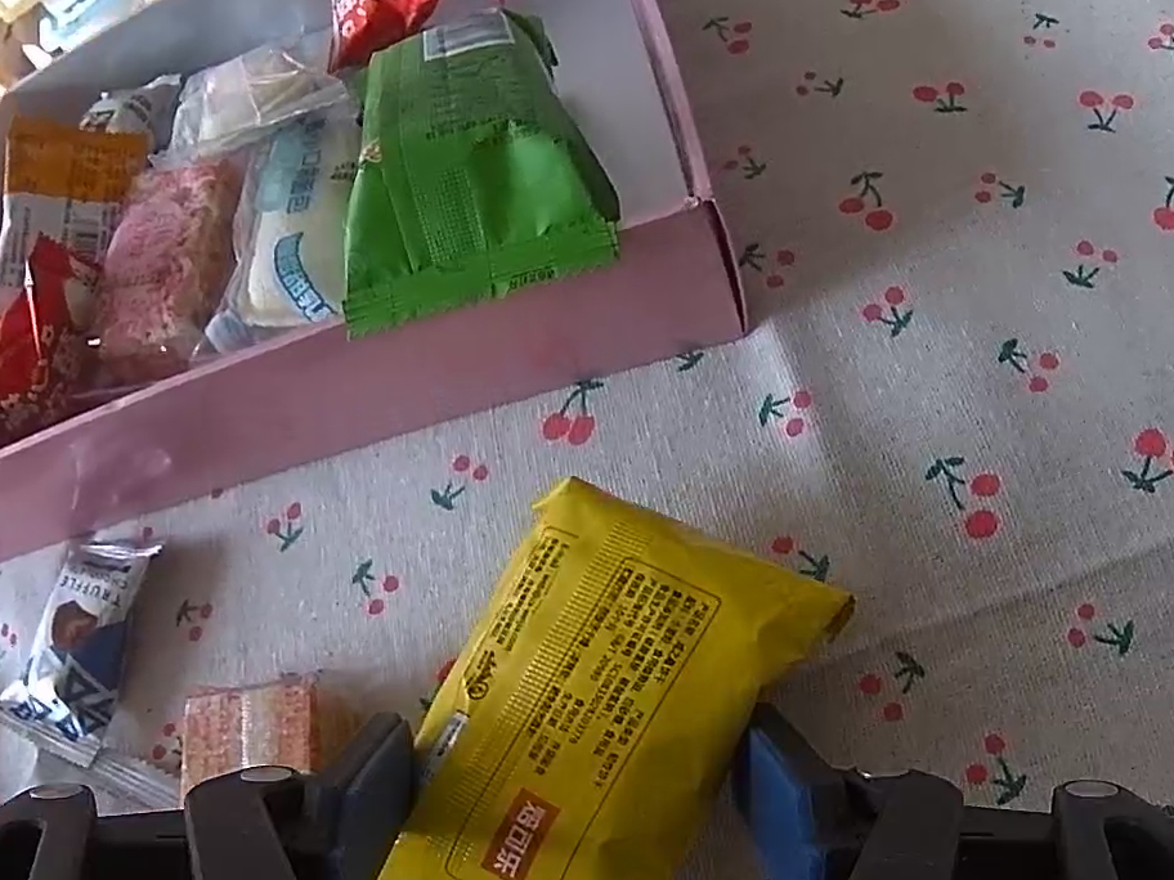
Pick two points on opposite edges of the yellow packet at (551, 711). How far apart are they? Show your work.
Physical span ≈ 4.2 cm
Edges: (456, 661), (715, 799)
Span in the image = √((715 - 456)² + (799 - 661)²) = 293 px
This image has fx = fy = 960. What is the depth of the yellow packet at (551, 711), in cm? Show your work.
Depth = focal length · physical span / span in the image = 960 · 4.2 / 293 = 13.8 cm
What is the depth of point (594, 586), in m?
0.14
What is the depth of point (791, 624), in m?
0.13
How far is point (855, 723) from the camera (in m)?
0.17
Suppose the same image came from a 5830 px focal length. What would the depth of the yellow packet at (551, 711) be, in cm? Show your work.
Depth = focal length · physical span / span in the image = 5830 · 4.2 / 293 = 83.6 cm
